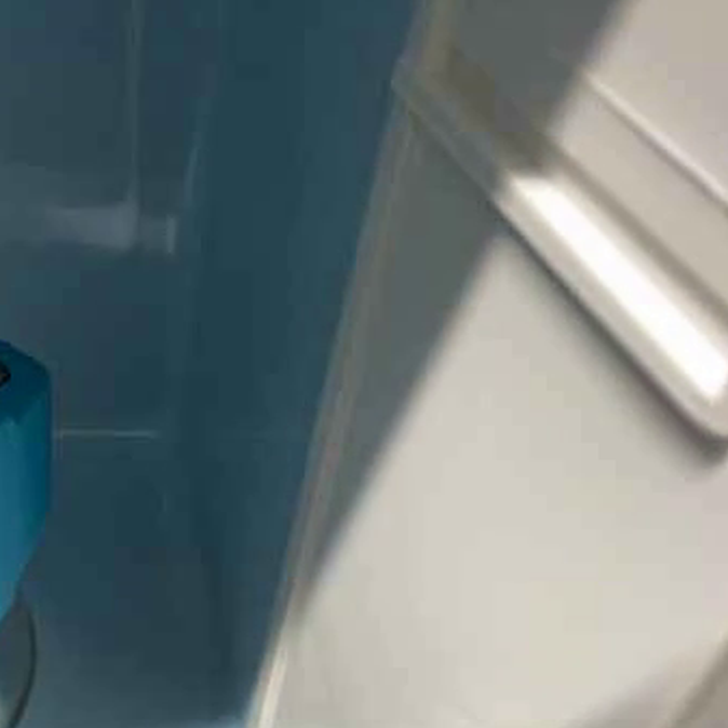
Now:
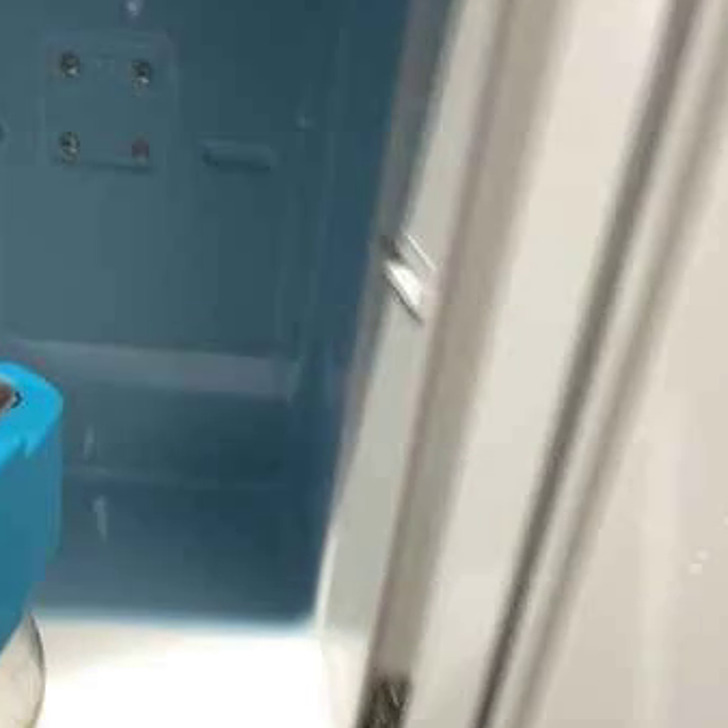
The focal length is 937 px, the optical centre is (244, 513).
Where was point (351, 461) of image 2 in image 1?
[345, 556]
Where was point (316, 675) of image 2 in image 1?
out of view
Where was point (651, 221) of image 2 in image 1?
out of view
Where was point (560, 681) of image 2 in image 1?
out of view
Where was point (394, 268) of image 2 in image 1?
[527, 187]
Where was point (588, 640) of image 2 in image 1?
out of view
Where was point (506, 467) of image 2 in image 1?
out of view
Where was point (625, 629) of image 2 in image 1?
out of view
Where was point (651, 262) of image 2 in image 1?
out of view
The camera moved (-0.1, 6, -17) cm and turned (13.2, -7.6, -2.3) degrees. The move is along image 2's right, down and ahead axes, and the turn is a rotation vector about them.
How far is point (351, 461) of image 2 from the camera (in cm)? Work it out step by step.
Same point in image 1: (345, 556)
Lens distortion: small
Without the rotation = (345, 556) rotated by (-13.2, 7.6, 2.3) degrees = (474, 790)
Parallax in y = 790 - 461 = 329 px
Pixels from centre = 790 - 513 = 277 px
Depth = (focal length * move down - pixels from centre * move ahead) / parallax = (937 * 6 - 277 * (-17)) / 329 = (5622 - (-4709)) / 329 = 10331 / 329 = 31.4 cm
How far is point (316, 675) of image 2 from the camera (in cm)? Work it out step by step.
Same point in image 1: out of view, so can't triangulate
Estimated depth ≈ 34.7 cm
